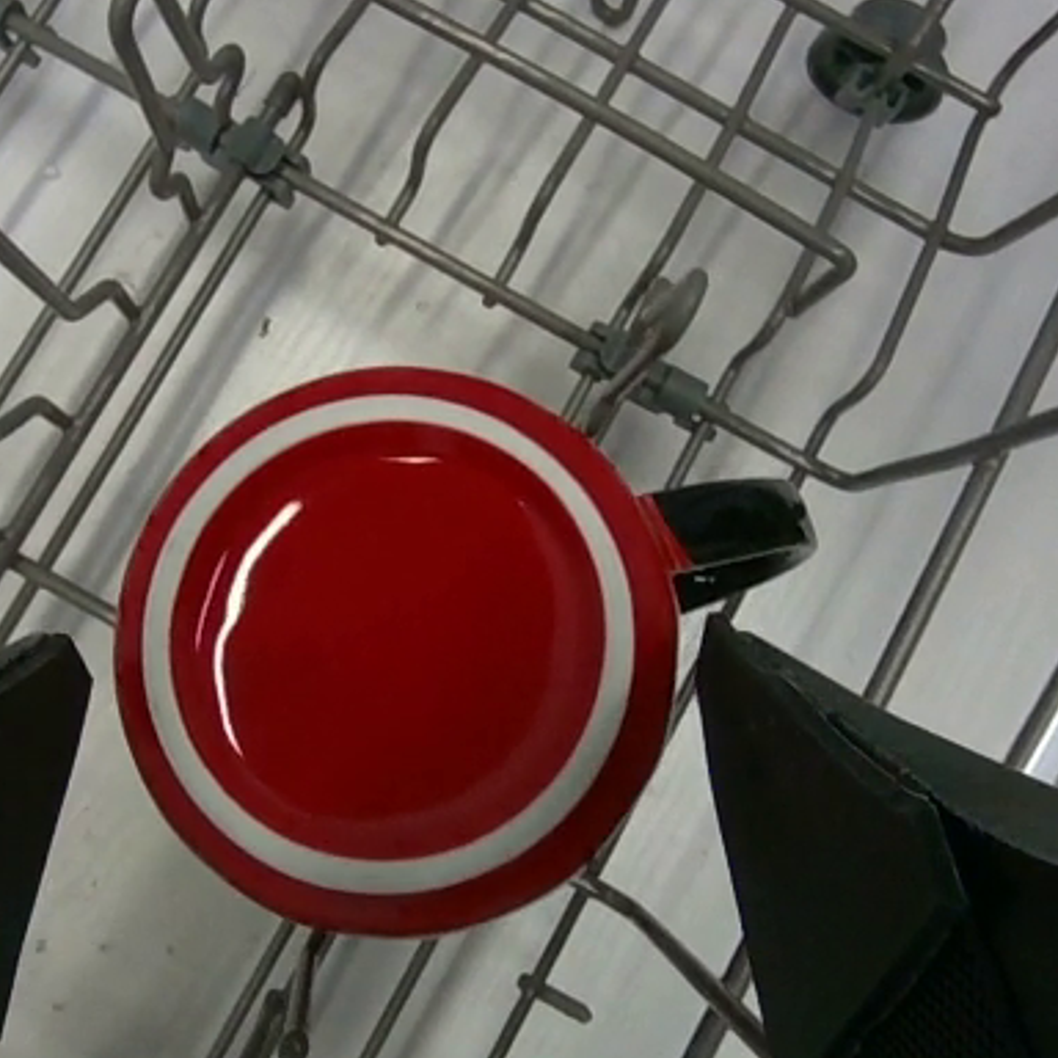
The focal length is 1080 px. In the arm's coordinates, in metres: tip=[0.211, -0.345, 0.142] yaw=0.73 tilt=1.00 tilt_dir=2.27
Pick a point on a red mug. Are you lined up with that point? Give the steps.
Red mug: at (392, 643)
Where the gripper would land if lowered straight down: (379, 712)
Gap right in the picture ≈ 0.002 m
Gap up in the picture ≈ 0.011 m
Picture right, in the arm's axes = (cos(yaw), sin(yaw)) = (cos(0.73), sin(0.73)) = (0.745, 0.667)
Picture up, in the arm's axes = (-sin(yaw), cos(yaw)) = (-0.667, 0.745)
Move = gap right × picture right + gap up × picture up = 0.002 × (0.745, 0.667) + 0.011 × (-0.667, 0.745) = (-0.006, 0.010) m
Goal = tip + move = (0.211, -0.345) + (-0.006, 0.010) = (0.205, -0.335) m
Distance to move = √((-0.006)² + 0.010²) = 0.012 m
Lined up (within 0.02 m)? 0.012 < 0.02, so yes
